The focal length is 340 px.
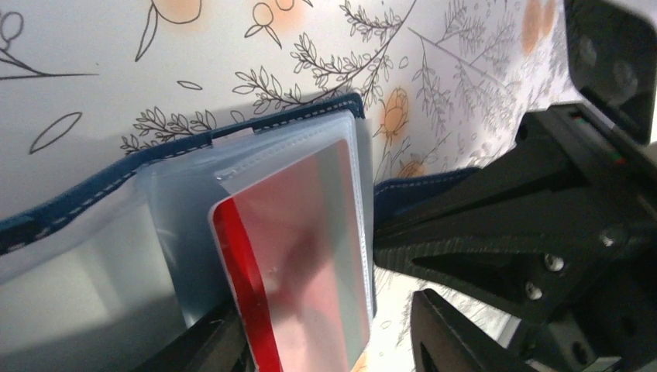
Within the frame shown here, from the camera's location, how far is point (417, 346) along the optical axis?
0.09 meters

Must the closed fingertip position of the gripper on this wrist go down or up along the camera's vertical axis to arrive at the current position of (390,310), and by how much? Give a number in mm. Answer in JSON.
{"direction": "down", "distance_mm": 31}

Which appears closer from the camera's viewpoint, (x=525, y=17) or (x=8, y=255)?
(x=8, y=255)

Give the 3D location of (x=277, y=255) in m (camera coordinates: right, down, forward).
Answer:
(-0.014, 0.019, 0.088)

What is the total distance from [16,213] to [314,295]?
7.5cm

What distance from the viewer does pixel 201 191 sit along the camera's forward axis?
7.7cm

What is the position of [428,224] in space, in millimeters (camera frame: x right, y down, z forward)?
(38, 15, 128)

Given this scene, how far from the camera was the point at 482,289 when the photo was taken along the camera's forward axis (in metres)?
0.14

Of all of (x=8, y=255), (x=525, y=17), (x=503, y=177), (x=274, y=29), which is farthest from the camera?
(x=525, y=17)

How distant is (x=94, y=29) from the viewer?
0.210 ft

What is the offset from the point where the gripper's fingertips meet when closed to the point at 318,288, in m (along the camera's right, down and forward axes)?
(-0.006, -0.002, 0.010)

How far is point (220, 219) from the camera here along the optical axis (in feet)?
0.24

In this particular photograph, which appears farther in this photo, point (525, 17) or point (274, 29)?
point (525, 17)

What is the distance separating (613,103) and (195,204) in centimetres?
12.7

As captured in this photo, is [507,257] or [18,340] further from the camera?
[507,257]

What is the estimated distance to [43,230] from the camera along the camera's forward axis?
64 mm

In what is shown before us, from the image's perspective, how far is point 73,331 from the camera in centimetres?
7.2

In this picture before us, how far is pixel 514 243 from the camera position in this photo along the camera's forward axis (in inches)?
4.48

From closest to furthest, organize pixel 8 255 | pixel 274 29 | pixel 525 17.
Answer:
pixel 8 255 → pixel 274 29 → pixel 525 17

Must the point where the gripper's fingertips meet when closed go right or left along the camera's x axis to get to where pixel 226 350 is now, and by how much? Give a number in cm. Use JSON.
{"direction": "left", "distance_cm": 2.4}

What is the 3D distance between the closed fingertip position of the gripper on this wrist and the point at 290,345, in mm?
18

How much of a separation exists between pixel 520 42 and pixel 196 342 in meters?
0.26

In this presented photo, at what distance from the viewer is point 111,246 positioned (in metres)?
0.07

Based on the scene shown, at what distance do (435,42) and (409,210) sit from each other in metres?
0.08

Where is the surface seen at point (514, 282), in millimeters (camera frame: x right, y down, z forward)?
(78, 41, 141)

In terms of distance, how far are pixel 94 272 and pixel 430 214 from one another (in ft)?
0.35

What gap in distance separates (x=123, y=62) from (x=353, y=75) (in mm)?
72
